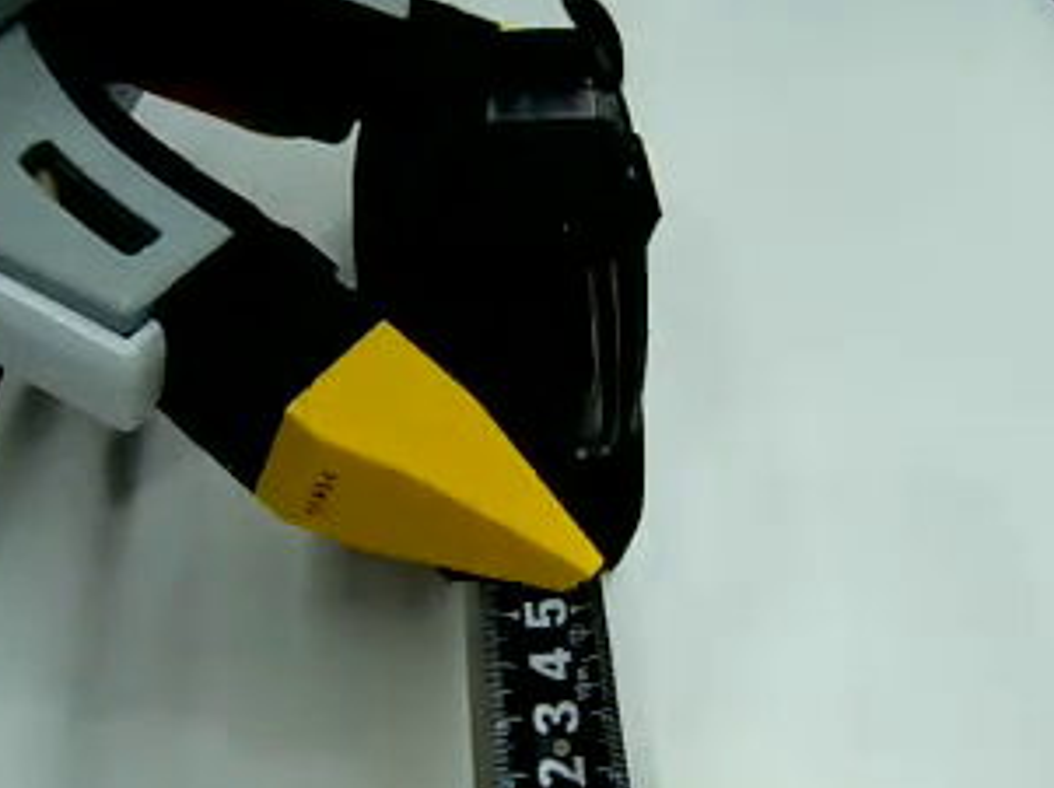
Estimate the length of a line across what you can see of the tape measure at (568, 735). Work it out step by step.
Physical size ≈ 2.2 cm
Edges: (487, 743), (623, 731)
Apparent size = √((623 - 487)² + (743 - 731)²) = 137 px
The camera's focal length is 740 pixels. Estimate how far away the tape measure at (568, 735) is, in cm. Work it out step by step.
Depth = focal length × physical size / apparent size = 740 × 2.2 / 137 = 11.9 cm
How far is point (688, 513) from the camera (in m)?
0.165
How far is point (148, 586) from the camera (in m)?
0.158
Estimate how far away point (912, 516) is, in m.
0.164
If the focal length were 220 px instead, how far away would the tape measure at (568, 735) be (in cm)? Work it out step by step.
Depth = focal length × physical size / apparent size = 220 × 2.2 / 137 = 3.5 cm
